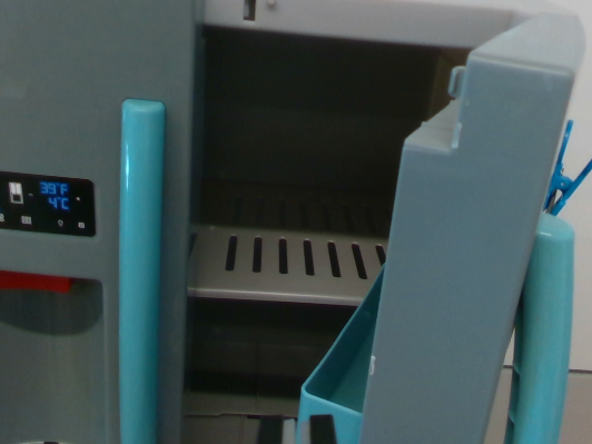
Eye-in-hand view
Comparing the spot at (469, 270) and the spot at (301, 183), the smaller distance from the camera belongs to the spot at (469, 270).
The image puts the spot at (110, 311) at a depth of 0.307 meters.
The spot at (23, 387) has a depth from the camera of 0.363 meters.
